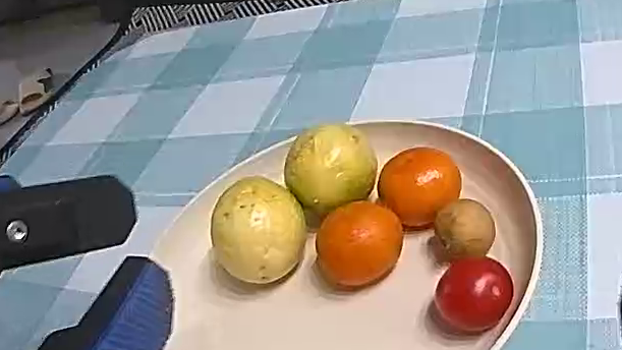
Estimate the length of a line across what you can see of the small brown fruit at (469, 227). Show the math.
Physical size ~ 2.7 cm
Edges: (433, 234), (494, 223)
Apparent size = sqrt((494 - 433)**2 + (234 - 223)**2) = 62 px
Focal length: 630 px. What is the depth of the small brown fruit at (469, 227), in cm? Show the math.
Depth = focal length * physical size / apparent size = 630 * 2.7 / 62 = 27.4 cm
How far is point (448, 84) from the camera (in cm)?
40.9
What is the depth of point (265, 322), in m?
0.276
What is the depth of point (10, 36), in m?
2.437
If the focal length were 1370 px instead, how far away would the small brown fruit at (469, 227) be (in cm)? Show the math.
Depth = focal length * physical size / apparent size = 1370 * 2.7 / 62 = 59.7 cm
